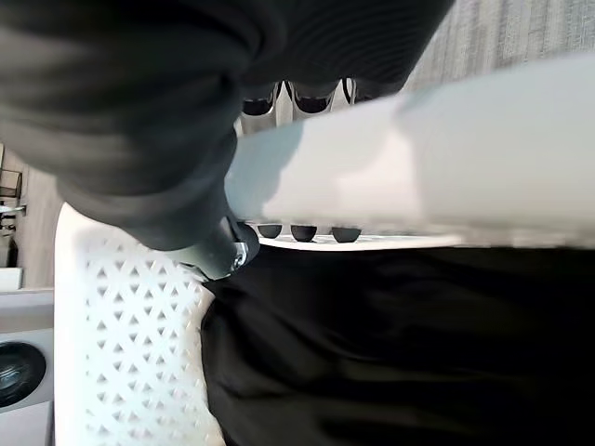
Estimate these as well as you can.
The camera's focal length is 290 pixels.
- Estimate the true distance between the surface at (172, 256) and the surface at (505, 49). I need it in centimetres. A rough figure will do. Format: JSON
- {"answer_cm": 75}
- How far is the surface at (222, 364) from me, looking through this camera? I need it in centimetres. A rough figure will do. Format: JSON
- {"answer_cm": 17}
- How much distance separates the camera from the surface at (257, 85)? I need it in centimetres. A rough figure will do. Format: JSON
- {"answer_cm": 7}
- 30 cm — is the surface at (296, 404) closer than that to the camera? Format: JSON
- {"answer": true}
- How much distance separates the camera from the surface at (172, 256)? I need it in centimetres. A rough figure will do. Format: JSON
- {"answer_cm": 9}
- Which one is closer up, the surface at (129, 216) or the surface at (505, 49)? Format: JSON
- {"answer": "surface at (129, 216)"}
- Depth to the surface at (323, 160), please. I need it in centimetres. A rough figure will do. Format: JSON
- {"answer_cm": 7}
